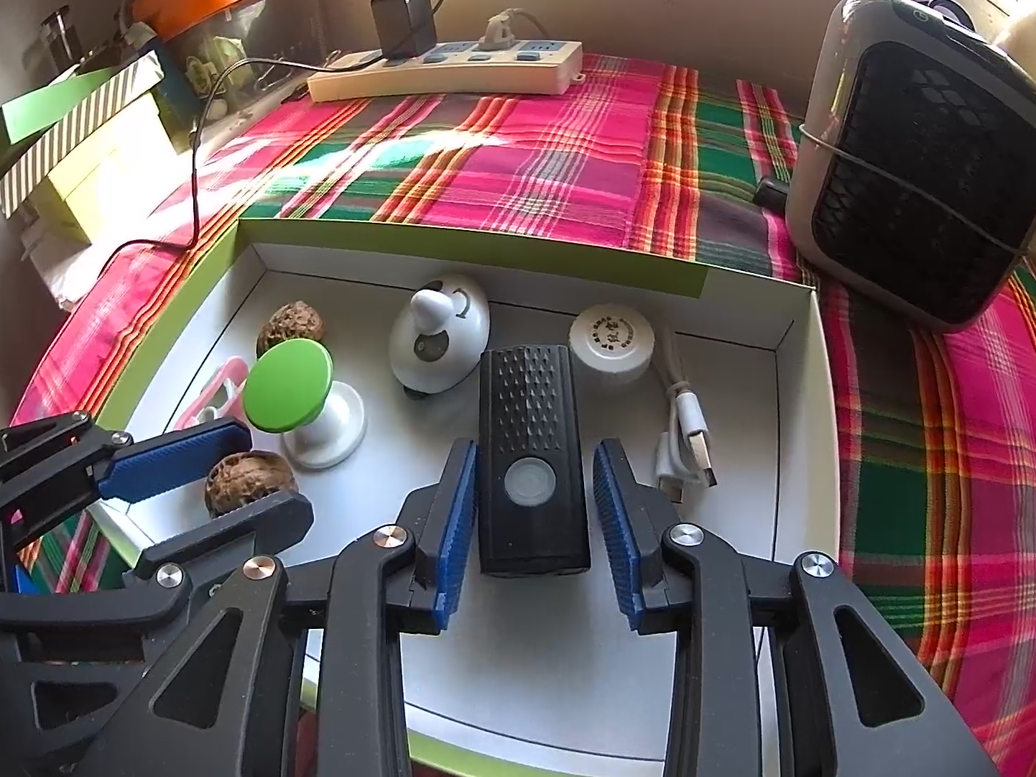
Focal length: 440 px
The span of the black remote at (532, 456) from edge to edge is 2.6 centimetres.
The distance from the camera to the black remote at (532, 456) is 11.0 centimetres.
